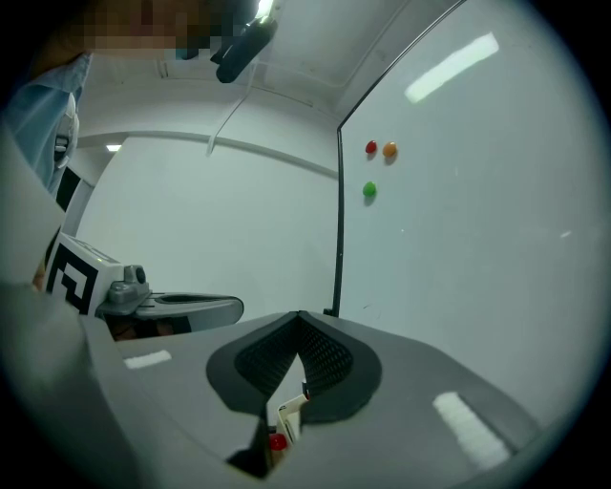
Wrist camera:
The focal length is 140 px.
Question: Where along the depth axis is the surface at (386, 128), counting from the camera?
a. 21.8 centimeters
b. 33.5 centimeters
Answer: a.

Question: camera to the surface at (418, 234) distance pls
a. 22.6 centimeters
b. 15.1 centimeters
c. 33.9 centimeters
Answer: b.

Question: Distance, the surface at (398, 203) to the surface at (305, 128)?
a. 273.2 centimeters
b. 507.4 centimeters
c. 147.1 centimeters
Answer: c.

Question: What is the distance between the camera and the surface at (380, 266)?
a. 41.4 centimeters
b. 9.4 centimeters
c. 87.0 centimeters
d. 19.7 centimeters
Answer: d.

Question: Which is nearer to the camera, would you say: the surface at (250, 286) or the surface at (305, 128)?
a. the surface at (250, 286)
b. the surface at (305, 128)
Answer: a.

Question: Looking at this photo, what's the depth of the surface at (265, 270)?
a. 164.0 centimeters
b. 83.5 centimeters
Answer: b.

